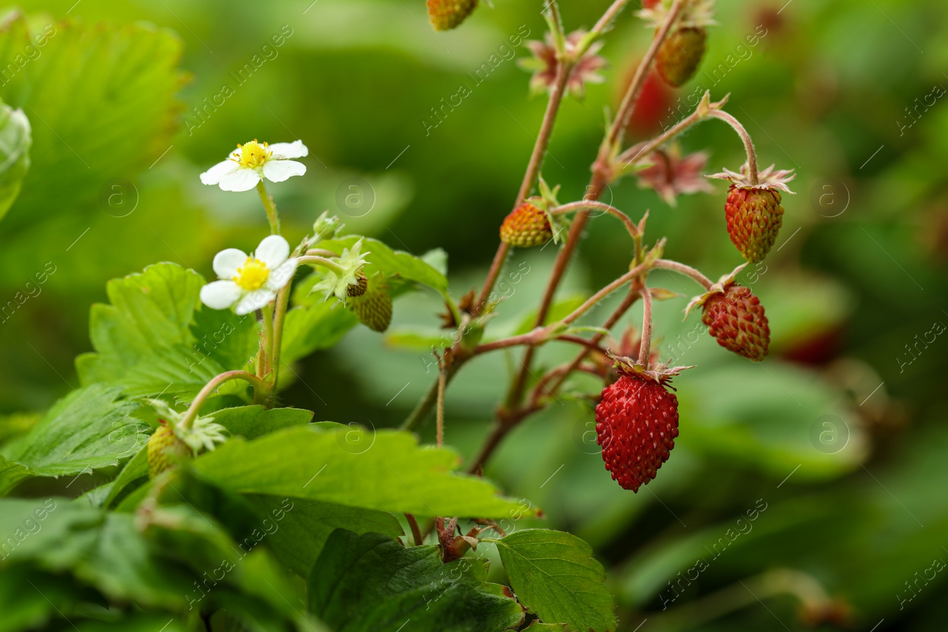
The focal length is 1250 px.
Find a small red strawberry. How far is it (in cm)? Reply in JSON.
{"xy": [637, 423], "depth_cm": 16.2}
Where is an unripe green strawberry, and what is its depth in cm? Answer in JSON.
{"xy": [755, 208], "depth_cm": 16.6}
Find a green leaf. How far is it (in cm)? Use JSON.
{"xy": [353, 472], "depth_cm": 14.0}
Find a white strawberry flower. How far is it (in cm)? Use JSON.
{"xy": [257, 165], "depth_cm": 16.8}
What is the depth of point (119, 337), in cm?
17.8
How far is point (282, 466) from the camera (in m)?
0.139
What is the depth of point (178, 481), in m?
0.136
